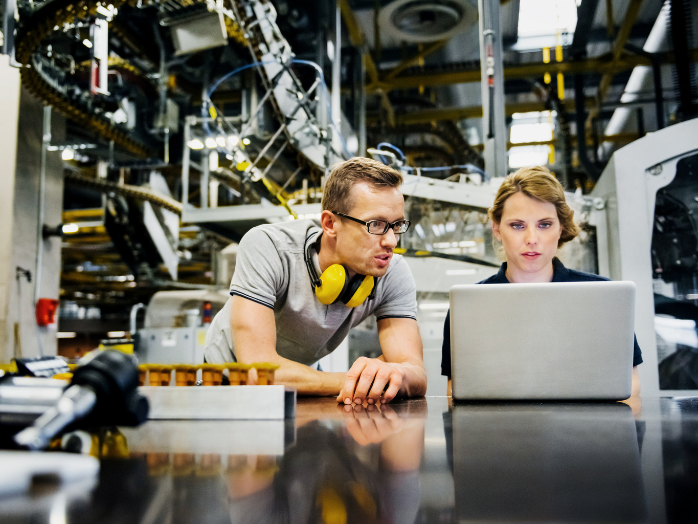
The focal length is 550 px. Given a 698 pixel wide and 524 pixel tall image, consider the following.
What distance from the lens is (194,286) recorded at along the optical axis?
7183 mm

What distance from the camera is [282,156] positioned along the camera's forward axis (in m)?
4.27

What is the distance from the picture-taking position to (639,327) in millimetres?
2879

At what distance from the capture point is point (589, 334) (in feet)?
3.25

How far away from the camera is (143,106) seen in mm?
4609

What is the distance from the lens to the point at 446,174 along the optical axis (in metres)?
6.95

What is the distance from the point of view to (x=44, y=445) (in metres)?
0.37

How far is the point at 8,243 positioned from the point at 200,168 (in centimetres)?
175

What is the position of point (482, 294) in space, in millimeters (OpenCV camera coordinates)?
(245, 60, 1017)

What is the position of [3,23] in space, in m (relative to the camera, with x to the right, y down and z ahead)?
(-1.56, -1.07, 2.45)

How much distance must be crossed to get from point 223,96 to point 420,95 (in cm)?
203

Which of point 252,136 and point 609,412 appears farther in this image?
point 252,136

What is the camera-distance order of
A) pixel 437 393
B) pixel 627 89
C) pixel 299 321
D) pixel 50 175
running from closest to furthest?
pixel 299 321 < pixel 437 393 < pixel 50 175 < pixel 627 89

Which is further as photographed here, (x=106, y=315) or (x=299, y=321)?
(x=106, y=315)

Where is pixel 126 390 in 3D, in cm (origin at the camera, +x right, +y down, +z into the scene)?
(-17, 10, 41)

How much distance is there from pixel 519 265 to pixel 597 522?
1.40m

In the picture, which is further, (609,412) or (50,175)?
(50,175)

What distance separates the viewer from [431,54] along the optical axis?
5.37 m

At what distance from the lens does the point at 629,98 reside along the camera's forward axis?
19.9ft

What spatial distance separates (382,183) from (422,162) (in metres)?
5.75

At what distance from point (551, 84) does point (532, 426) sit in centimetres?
573

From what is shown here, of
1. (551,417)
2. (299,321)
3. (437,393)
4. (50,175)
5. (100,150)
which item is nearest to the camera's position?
(551,417)

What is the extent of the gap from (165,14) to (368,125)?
10.1ft
